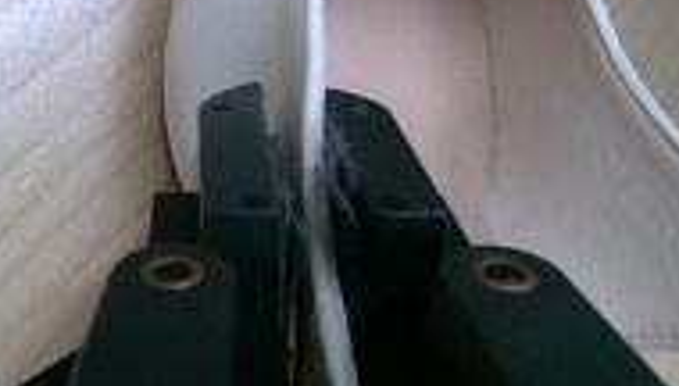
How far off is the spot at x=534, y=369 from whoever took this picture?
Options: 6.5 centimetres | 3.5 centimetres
6.5 centimetres
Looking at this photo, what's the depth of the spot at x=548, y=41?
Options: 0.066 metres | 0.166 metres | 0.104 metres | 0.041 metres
0.166 metres
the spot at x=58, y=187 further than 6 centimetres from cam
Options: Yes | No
Yes
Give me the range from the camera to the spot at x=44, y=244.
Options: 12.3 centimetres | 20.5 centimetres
12.3 centimetres
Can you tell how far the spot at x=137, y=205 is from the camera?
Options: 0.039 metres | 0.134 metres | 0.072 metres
0.134 metres
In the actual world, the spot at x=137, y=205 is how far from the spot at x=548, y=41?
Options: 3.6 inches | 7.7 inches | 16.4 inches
3.6 inches
